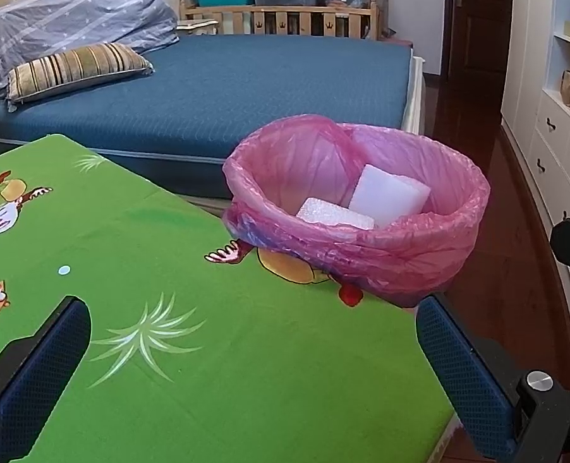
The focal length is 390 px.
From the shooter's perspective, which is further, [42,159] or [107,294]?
[42,159]

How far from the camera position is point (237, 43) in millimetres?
1869

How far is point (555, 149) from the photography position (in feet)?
4.54

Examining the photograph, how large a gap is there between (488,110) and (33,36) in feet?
10.75

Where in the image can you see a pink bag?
[357,227]

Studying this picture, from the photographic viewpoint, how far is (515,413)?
6.4cm

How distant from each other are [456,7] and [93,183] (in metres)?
3.68

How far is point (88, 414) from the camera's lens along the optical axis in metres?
0.18

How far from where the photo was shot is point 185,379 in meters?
0.20

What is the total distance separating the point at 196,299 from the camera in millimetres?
252

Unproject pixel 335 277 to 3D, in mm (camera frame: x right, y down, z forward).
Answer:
(36, 33, 272)

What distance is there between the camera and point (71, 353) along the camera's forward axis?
93 mm

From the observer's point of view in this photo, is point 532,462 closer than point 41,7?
Yes

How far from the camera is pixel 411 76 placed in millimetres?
1622

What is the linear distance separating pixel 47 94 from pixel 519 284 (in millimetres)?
1819

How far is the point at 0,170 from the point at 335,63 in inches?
51.32

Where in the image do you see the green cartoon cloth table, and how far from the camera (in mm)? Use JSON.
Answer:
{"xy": [99, 380], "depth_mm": 194}

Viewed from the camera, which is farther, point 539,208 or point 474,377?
point 539,208

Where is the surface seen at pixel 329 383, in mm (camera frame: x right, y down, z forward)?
(25, 84, 203)
